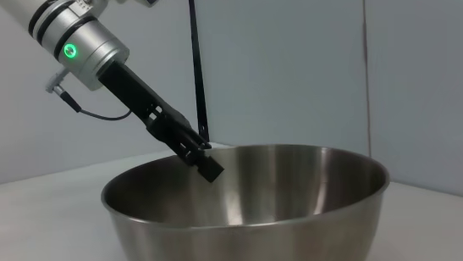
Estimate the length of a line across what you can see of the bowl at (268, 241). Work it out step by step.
Physical size ≈ 17.7 cm
Opposite edges: (117, 231), (375, 231)
Size in the image = 375 - 117 = 258 px
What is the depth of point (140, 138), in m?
0.97
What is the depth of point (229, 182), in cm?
50.9
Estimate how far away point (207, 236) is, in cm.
30.8
